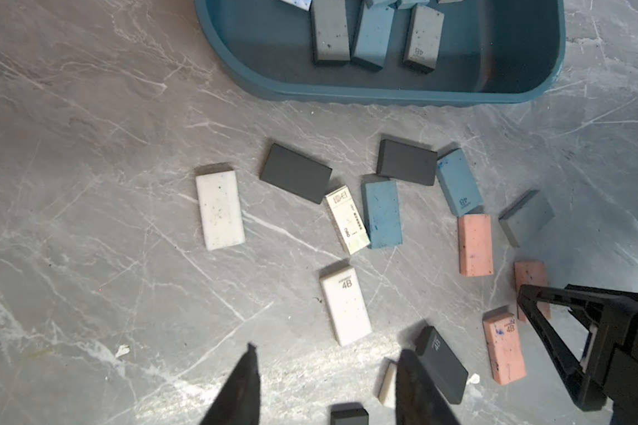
If you cropped rows off the bottom of the photo one at a time, which of the white eraser at (218, 187) or the black eraser at (444, 368) would disappear first?
A: the white eraser
B: the black eraser
Answer: B
If the dark eraser at (292, 171) tows the black eraser at (444, 368) behind it, which way is the pair heading in the image, right or left?
A: right
B: left
Answer: B
If the gripper closed right now aiming at the black eraser at (444, 368), on which side of the gripper, from the camera's view, would the black eraser at (444, 368) be left behind, right or left?
A: right
B: left
Answer: A
A horizontal line sweeps up the photo from the bottom edge. Which of the white eraser at (218, 187) or the black eraser at (444, 368) does it touch first?
A: the white eraser
B: the black eraser
Answer: B
